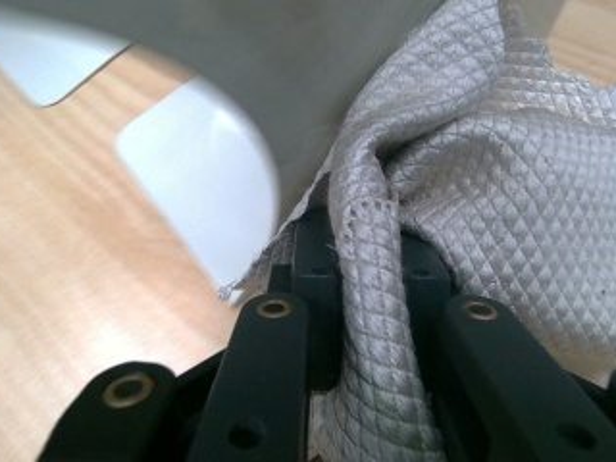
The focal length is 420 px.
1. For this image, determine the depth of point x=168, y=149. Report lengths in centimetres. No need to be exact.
approx. 16 cm
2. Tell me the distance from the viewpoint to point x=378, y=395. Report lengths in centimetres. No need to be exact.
approx. 7 cm
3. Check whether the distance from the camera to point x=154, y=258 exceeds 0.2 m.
no
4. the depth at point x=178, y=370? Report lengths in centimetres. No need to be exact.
approx. 13 cm
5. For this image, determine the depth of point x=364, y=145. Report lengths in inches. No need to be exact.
approx. 4 in
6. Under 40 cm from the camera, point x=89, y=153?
yes
